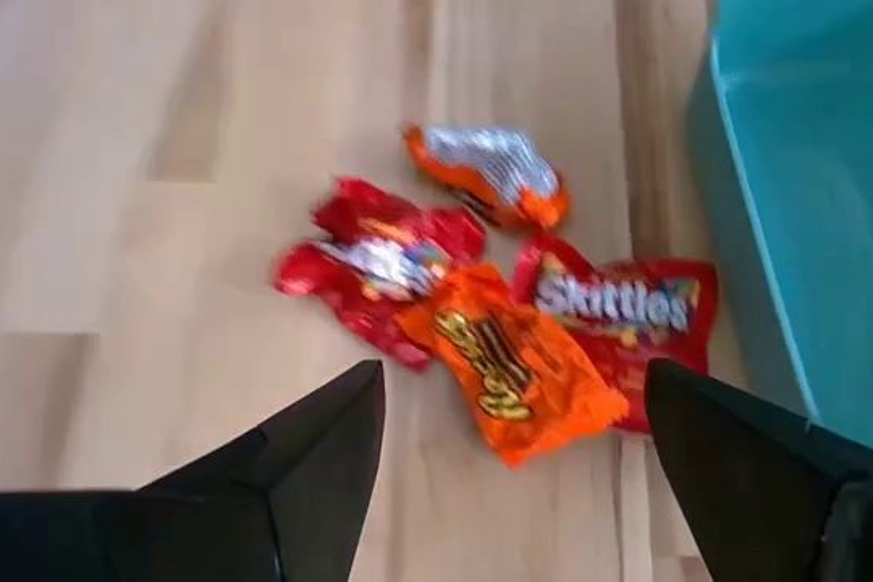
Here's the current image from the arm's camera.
To line the gripper up with the crinkled orange candy packet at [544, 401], it should move 13 mm right and 41 mm down.
Looking down the gripper's axis, the fingertips are behind the crinkled orange candy packet by 57 mm.
